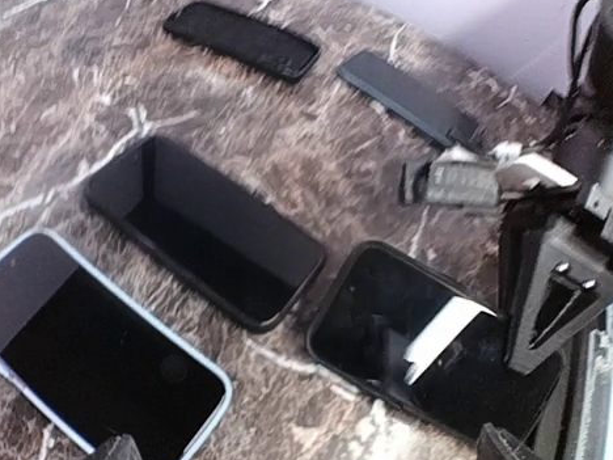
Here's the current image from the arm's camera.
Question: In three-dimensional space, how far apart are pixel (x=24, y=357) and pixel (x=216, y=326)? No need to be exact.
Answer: Somewhere around 11 centimeters.

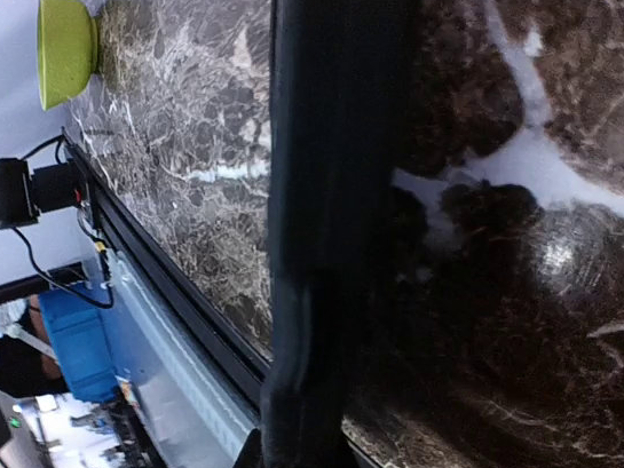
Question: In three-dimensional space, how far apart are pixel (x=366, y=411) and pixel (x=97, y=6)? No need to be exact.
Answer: Somewhere around 37 centimeters.

